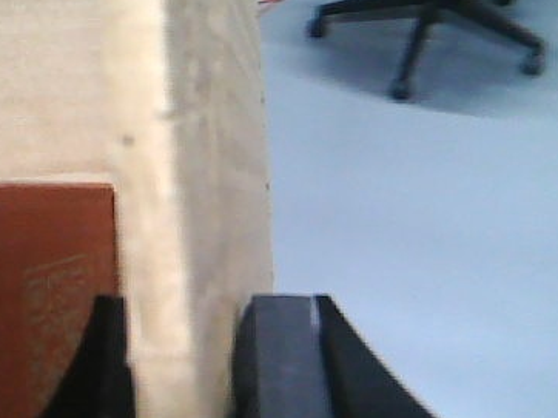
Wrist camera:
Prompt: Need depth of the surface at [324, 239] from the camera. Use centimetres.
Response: 163.2 cm

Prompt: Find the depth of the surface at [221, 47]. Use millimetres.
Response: 125 mm

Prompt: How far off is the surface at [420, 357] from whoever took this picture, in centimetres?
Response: 145.6 cm

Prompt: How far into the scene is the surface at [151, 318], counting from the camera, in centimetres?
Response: 8.1 cm

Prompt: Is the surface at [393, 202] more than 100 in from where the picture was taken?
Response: no

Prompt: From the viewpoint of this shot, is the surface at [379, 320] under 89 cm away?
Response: no

